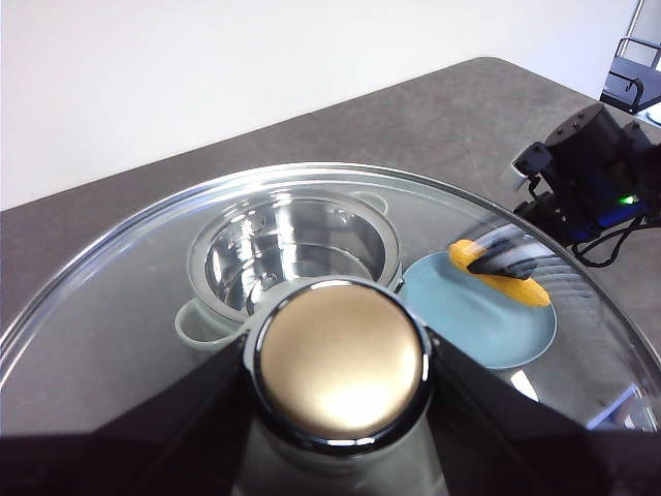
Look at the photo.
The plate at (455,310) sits 60.0 centimeters from the camera.
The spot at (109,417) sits 46.2 centimeters from the camera.
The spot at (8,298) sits 65.5 centimeters from the camera.
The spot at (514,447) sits 7.5 centimeters from the camera.
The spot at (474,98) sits 103.8 centimeters from the camera.
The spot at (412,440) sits 12.2 centimeters from the camera.
